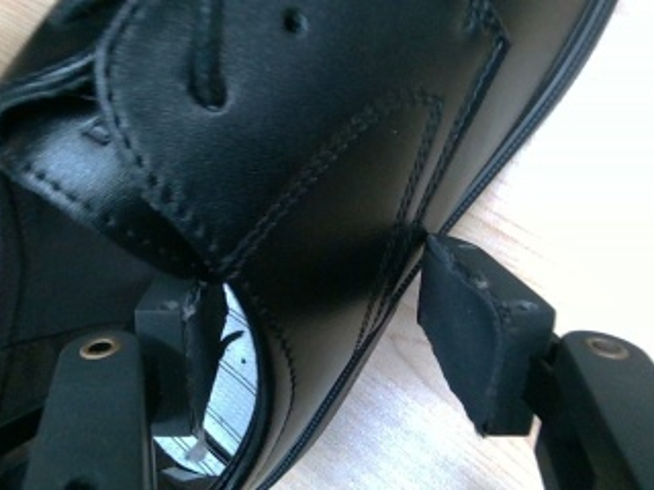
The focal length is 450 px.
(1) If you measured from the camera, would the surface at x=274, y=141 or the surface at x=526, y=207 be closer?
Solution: The surface at x=274, y=141
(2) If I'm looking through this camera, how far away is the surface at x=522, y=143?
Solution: 128 mm
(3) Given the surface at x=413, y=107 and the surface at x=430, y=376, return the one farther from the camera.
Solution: The surface at x=430, y=376
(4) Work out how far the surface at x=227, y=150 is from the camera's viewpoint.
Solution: 63 mm
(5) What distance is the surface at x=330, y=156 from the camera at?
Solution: 72 mm
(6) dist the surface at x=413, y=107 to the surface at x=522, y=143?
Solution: 60 mm
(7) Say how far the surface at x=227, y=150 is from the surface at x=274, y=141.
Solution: 7 mm
